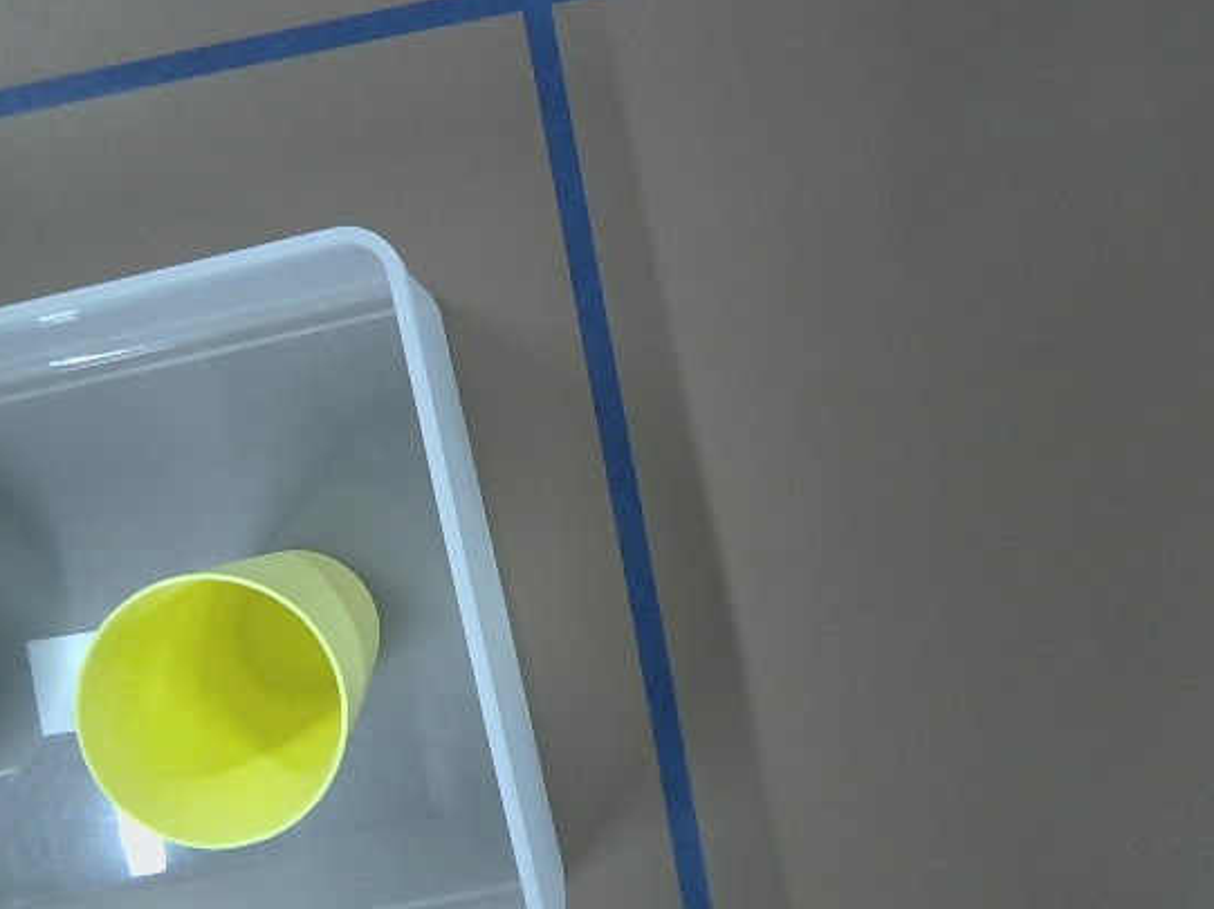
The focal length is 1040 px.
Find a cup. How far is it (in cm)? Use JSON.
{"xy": [218, 714], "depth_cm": 33.1}
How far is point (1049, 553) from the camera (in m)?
0.355
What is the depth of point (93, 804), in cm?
37.5
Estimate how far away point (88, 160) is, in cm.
36.8
